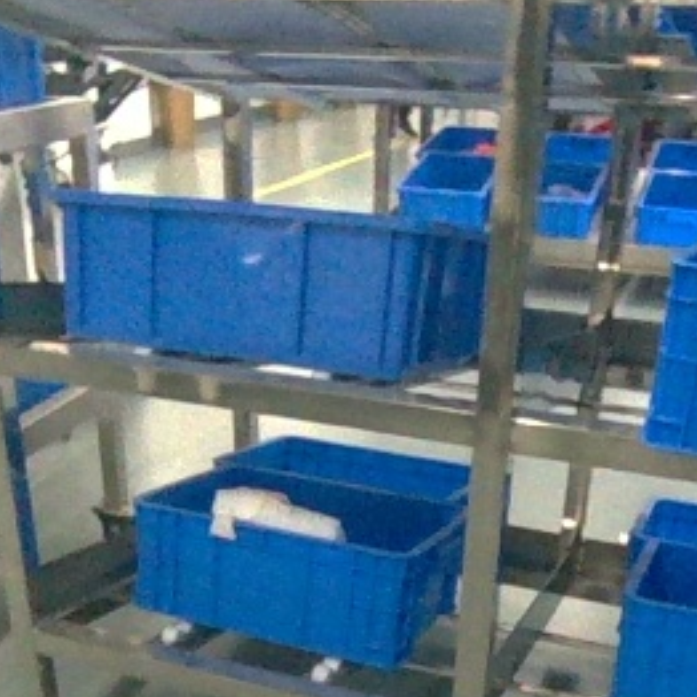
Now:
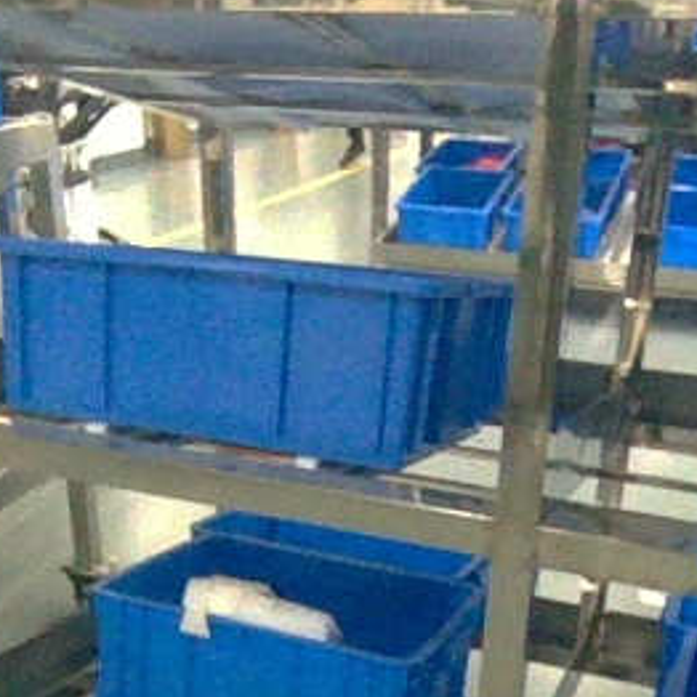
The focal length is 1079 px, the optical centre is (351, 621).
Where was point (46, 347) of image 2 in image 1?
[101, 283]
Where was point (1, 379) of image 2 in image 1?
[61, 312]
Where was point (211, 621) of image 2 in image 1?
[236, 525]
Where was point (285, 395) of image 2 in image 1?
[303, 318]
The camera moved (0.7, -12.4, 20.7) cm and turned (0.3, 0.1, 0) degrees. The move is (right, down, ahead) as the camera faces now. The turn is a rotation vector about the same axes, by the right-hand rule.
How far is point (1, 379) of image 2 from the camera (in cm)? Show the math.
Same point in image 1: (61, 312)
Lens distortion: small
With the camera's turn undone = (61, 312) rotated by (-0.3, -0.1, 0) degrees = (59, 318)
Parallax in y = 318 - 379 = -61 px
Pixels from centre = 318 - 621 = -303 px
Depth = (focal length * move down - pixels from centre * move ahead) / parallax = (1079 * (-12.4) - (-303) * 20.7) / (-61) = (-13379.6 - (-6272.1)) / (-61) = -7107.5 / (-61) = 116.5 cm
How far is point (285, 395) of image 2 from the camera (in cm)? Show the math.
Same point in image 1: (303, 318)
Lens distortion: small
With the camera's turn undone = (303, 318) rotated by (-0.3, -0.1, 0) degrees = (301, 324)
Parallax in y = 324 - 395 = -71 px
Pixels from centre = 324 - 621 = -297 px
Depth = (focal length * move down - pixels from centre * move ahead) / parallax = (1079 * (-12.4) - (-297) * 20.7) / (-71) = (-13379.6 - (-6147.9)) / (-71) = -7231.7 / (-71) = 101.9 cm
